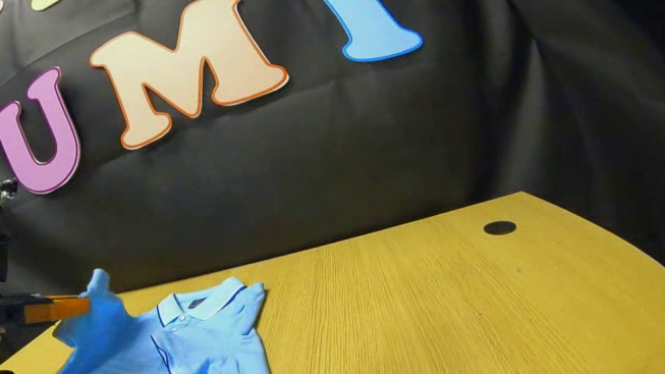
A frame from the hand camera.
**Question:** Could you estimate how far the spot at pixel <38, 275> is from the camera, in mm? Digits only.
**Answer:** 544

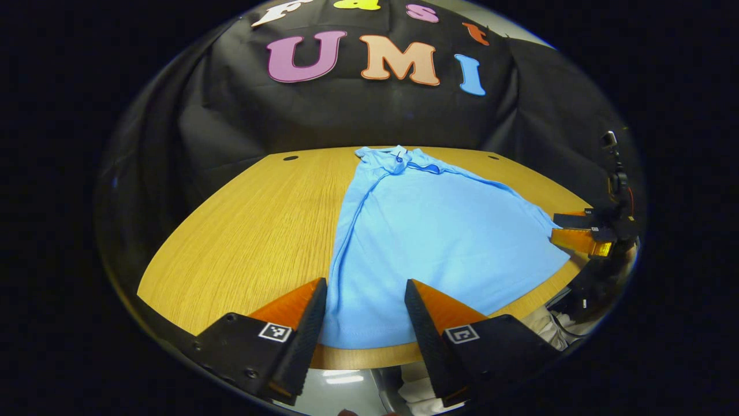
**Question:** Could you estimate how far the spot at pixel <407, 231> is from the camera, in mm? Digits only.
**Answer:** 225

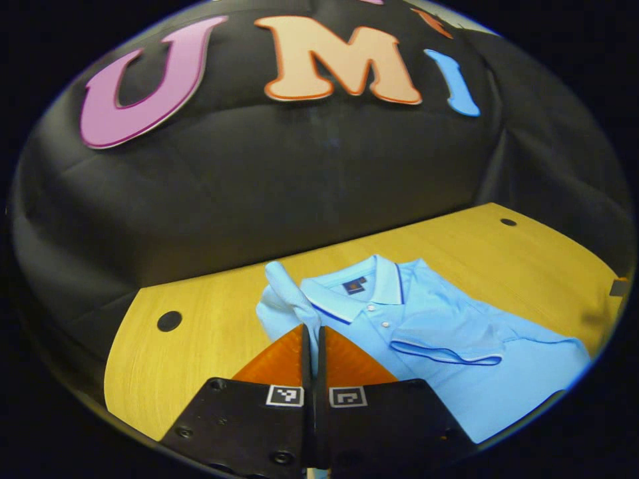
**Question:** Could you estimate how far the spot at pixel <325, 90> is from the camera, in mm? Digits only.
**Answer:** 286

